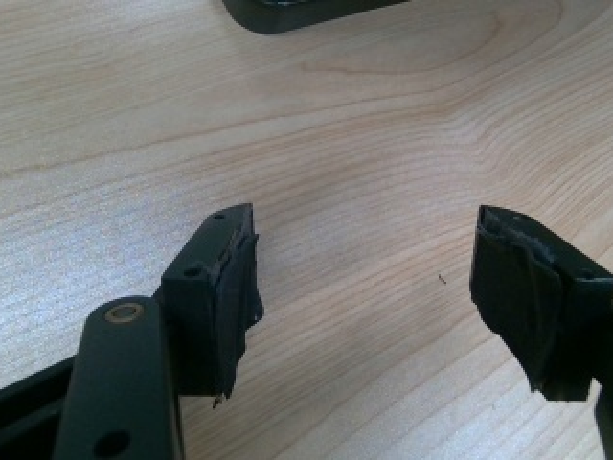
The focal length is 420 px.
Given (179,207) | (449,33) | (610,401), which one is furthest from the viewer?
(449,33)

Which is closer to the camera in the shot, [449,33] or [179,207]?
[179,207]

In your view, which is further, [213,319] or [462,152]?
[462,152]

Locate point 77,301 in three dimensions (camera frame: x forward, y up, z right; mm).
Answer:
(105, -18, -56)

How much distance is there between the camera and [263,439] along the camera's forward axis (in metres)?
0.11

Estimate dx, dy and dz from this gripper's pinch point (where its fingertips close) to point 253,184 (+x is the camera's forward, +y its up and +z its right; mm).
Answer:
(14, 15, -30)

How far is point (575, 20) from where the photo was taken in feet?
0.62

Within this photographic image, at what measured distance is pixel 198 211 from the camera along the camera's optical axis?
4.68 inches

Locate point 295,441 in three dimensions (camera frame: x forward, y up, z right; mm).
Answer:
(109, -56, -3)

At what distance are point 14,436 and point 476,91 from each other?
169mm

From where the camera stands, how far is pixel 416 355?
12.5 cm

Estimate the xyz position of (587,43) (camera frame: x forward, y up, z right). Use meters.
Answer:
(0.188, 0.088, 0.132)

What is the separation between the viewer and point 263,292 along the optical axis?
0.385ft

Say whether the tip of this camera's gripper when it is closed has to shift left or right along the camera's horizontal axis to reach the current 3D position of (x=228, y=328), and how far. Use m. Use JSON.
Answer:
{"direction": "left", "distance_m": 0.028}

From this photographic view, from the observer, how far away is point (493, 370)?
13.0cm

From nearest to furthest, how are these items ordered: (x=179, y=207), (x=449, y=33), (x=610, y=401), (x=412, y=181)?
(x=610, y=401), (x=179, y=207), (x=412, y=181), (x=449, y=33)

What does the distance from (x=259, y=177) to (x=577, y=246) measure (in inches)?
4.82

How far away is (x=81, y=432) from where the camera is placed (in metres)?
0.05

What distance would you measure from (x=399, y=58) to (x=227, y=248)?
0.11 m

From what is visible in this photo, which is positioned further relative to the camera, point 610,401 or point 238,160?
point 238,160

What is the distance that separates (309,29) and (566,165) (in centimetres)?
11.4

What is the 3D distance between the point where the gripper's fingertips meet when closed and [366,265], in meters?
0.02

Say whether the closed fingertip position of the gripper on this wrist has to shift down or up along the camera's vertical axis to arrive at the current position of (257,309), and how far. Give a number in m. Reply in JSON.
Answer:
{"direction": "down", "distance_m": 0.019}

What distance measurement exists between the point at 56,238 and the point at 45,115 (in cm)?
3.5

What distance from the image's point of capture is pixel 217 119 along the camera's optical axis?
0.419ft

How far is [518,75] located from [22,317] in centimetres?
19.0

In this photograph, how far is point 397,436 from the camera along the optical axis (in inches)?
4.59
